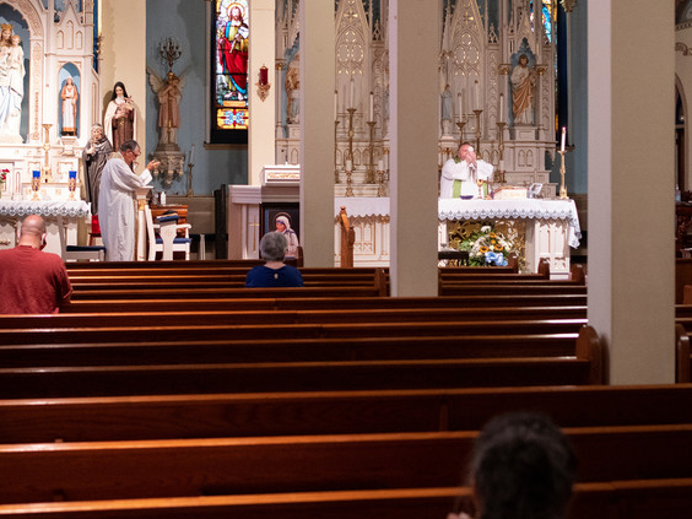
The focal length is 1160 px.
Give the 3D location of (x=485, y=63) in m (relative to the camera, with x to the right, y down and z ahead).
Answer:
(2.32, -3.27, 19.26)

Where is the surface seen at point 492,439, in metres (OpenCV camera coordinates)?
(0.26, 0.32, 2.02)

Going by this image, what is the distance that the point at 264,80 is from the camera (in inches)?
640

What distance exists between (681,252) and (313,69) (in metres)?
6.02

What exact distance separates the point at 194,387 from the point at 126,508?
172cm

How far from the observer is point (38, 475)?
3074mm

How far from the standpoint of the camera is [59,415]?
366 centimetres

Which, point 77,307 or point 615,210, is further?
point 77,307

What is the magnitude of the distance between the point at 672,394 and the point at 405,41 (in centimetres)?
510

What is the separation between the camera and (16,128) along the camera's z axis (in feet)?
56.2

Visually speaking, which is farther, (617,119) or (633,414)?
(617,119)

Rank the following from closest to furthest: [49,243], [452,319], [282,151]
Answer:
[452,319] < [49,243] < [282,151]

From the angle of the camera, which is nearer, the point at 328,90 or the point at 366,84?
the point at 328,90

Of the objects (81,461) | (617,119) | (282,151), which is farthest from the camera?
(282,151)

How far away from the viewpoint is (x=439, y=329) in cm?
570

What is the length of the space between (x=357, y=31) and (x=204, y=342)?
46.6 feet

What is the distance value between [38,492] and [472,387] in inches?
77.8

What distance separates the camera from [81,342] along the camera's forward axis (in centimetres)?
521

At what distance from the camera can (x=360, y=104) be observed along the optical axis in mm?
18750

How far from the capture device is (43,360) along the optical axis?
5037 millimetres

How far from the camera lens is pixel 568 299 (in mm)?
7213

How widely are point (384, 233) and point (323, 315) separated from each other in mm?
9696

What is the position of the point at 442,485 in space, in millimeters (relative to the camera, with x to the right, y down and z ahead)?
(272, 637, 3263)
